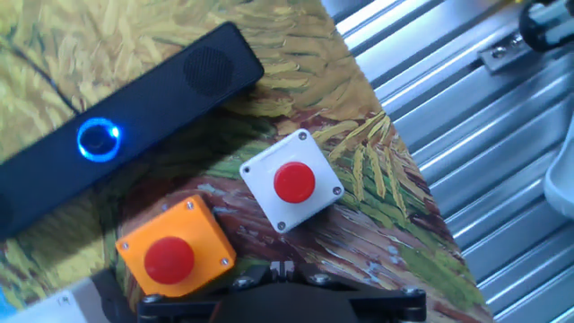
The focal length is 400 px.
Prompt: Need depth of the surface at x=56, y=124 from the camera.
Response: ~0.399 m

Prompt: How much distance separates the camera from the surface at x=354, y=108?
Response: ~0.421 m

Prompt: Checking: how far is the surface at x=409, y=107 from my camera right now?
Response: ~0.427 m

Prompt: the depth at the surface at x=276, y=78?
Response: ~0.415 m

